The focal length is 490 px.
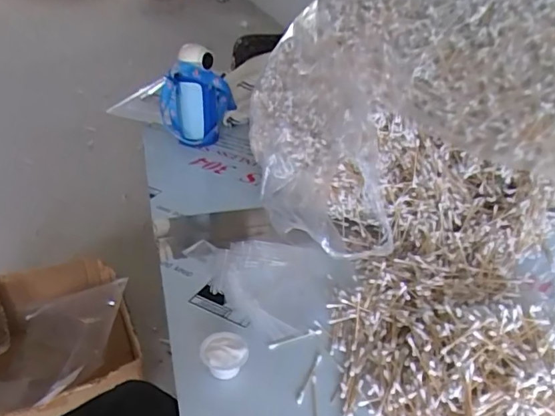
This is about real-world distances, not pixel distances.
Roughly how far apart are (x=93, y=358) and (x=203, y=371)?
1.788ft

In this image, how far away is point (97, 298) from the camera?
1130 millimetres

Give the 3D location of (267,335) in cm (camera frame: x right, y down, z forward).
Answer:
(-1.3, 16.0, 61.4)

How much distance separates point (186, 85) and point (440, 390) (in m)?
0.757

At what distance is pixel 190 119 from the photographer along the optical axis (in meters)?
1.054

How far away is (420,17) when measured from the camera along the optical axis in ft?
2.438

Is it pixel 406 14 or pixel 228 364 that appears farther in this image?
pixel 406 14

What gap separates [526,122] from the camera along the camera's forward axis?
2.065 feet

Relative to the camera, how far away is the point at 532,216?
2.219ft

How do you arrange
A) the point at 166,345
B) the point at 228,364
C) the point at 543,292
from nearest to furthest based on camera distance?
the point at 228,364
the point at 543,292
the point at 166,345

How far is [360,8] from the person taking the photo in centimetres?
79.5

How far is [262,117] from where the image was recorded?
852 mm

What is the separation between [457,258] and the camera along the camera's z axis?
2.309 ft

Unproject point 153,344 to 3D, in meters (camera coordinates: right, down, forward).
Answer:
(-0.302, 0.333, 1.176)

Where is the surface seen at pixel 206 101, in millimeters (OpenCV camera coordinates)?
(-160, -238, 1088)

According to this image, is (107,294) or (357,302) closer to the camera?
(357,302)

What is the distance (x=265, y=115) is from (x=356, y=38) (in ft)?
0.631

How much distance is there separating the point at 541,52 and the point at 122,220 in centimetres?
141.7

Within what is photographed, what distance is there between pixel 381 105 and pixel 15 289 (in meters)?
0.970

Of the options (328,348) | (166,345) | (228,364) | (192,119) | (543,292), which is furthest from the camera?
(166,345)

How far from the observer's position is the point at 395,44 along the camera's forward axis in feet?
2.444

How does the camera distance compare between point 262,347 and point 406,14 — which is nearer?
point 262,347

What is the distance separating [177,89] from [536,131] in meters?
0.680
